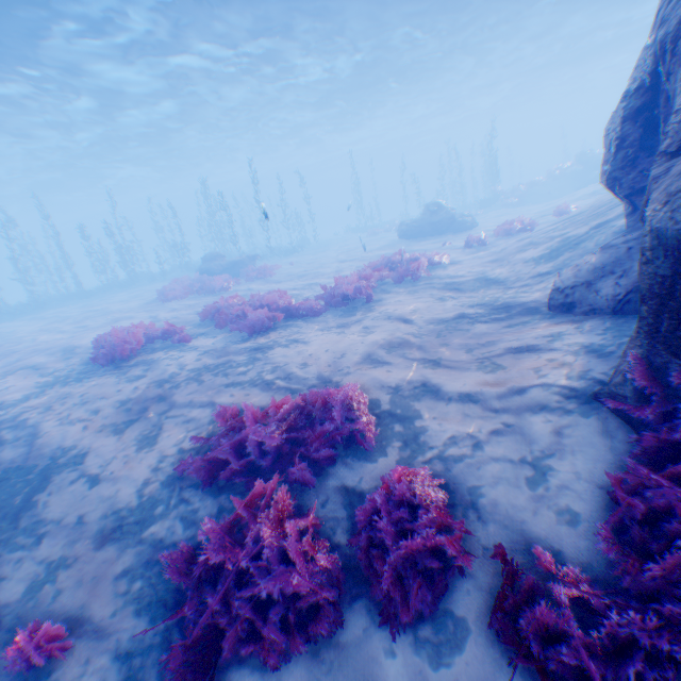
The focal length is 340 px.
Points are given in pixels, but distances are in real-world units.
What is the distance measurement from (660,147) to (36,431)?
10487 millimetres

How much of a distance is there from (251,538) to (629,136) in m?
8.15

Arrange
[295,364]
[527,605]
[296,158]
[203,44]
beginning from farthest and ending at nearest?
[296,158] > [203,44] > [295,364] > [527,605]

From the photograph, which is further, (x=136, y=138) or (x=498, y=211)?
(x=136, y=138)

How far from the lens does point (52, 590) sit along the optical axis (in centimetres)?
361

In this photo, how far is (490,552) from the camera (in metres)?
3.00

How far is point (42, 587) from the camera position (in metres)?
3.64

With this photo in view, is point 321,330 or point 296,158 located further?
point 296,158

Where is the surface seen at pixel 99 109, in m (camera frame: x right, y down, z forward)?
(-17.34, -16.65, 24.50)

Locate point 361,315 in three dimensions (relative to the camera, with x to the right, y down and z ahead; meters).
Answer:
(0.54, -0.65, 8.84)

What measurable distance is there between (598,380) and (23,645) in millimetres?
6253

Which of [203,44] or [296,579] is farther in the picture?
[203,44]

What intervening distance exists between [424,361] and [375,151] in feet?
243

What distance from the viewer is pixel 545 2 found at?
2227cm

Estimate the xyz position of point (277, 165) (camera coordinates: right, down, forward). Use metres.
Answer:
(-11.48, -31.74, 61.75)

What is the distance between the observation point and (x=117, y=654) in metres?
3.10

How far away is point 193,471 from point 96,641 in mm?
1666

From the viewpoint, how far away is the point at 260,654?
112 inches

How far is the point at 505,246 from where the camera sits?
12.6 m

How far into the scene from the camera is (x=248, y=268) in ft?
71.3

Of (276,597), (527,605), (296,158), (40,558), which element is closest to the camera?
(527,605)

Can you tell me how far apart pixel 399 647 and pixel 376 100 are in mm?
43034

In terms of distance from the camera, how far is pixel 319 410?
4656 millimetres
